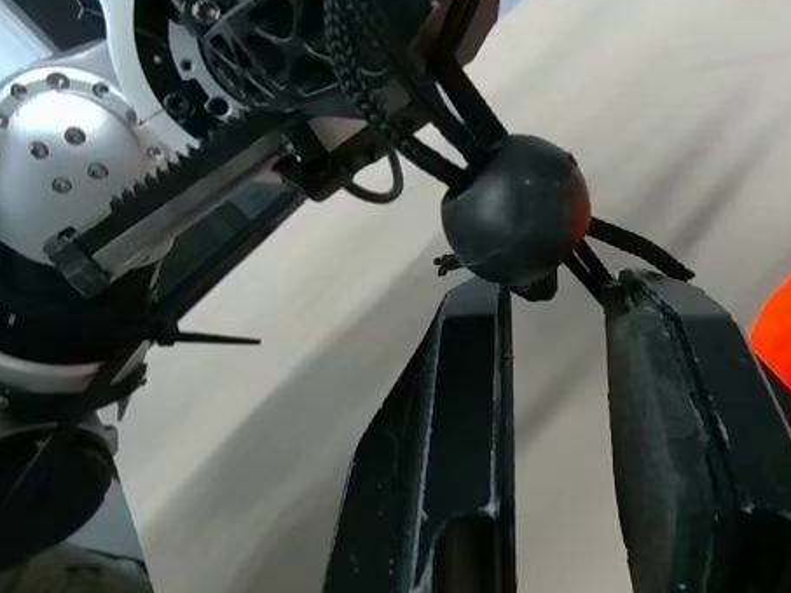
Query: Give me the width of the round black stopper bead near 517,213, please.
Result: ~2.1 cm
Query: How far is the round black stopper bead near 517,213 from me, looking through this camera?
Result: ~8.8 cm
